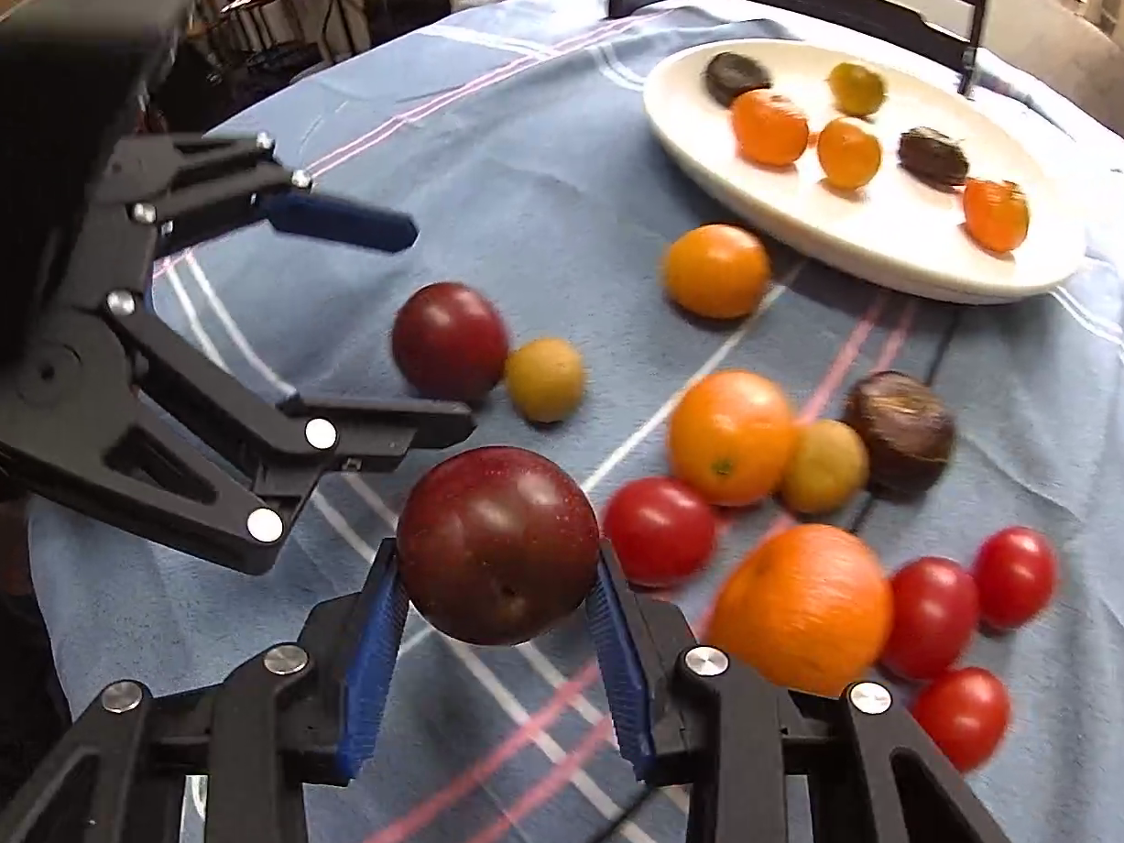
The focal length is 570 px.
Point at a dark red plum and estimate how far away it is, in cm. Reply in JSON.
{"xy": [497, 546], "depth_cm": 9.8}
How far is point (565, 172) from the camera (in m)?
0.265
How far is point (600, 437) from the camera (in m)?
0.173
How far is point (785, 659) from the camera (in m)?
0.095
